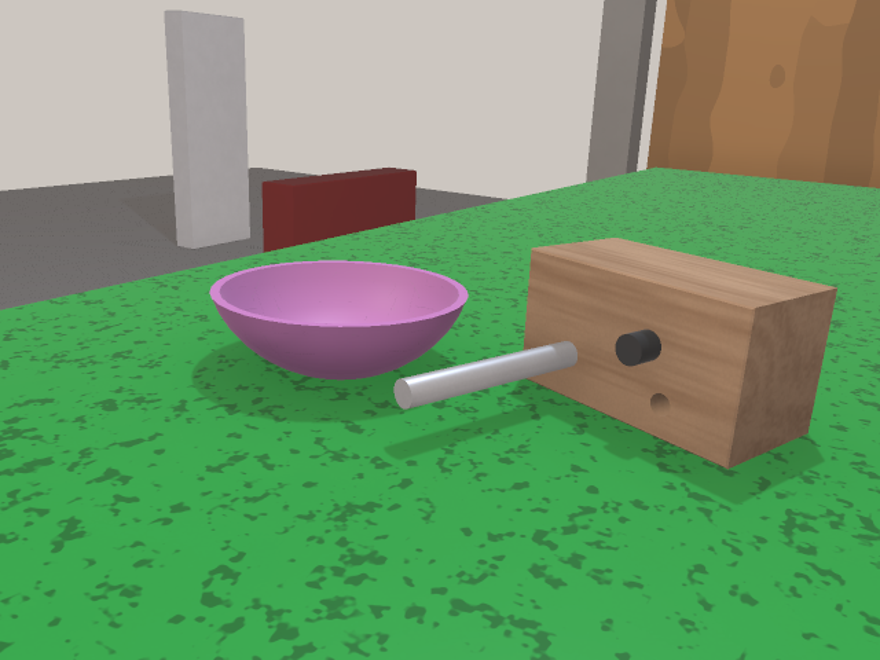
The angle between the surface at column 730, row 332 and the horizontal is 90°.
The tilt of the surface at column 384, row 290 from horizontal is 58°.
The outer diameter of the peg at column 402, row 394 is 0.3 inches.
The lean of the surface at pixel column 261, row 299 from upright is 33°.
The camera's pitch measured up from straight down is 72°.
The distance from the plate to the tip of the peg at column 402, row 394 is 2.4 inches.
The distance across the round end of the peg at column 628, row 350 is 0.3 inches.
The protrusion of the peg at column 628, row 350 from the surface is 0.3 inches.
